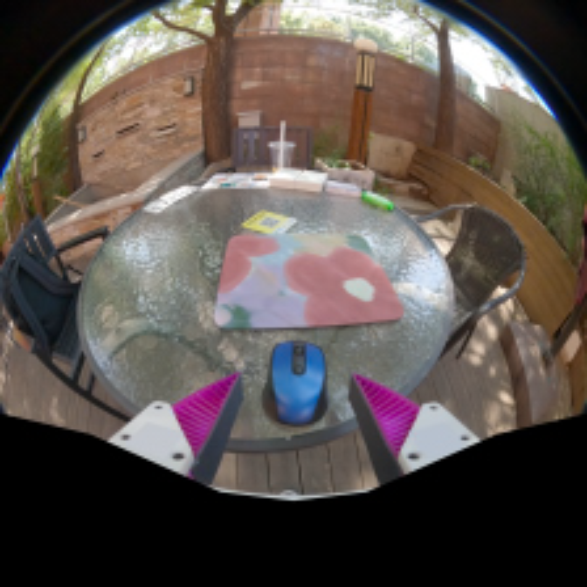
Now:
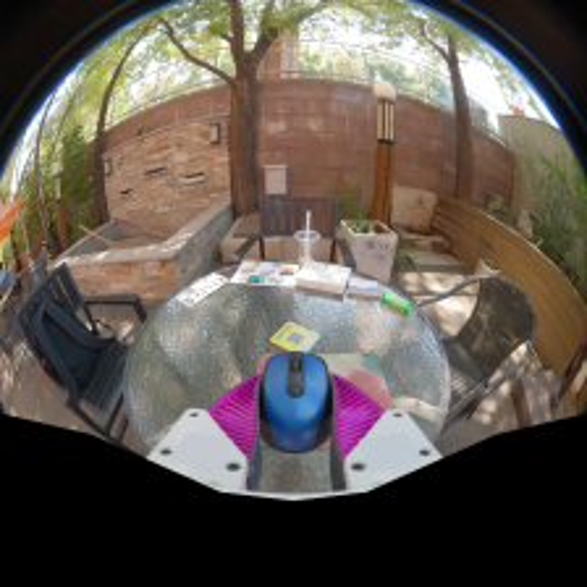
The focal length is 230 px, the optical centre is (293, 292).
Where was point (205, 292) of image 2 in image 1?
[174, 198]
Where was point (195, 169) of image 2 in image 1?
[167, 121]
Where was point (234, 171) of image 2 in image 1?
[207, 120]
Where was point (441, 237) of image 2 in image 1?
[419, 184]
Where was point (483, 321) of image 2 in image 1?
[468, 249]
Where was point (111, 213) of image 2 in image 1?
[84, 178]
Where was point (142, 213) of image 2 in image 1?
[114, 172]
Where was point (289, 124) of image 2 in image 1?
[265, 75]
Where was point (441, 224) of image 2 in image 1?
[419, 172]
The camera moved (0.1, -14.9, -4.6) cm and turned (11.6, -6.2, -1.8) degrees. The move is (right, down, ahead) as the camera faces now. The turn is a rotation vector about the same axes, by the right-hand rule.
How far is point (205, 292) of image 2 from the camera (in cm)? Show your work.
Match in image 1: (174, 198)
Lens distortion: too large to triangulate
Estimated depth: about 66.8 cm
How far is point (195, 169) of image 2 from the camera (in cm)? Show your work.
Match in image 1: (167, 121)
Lens distortion: too large to triangulate
Estimated depth: about 281.2 cm
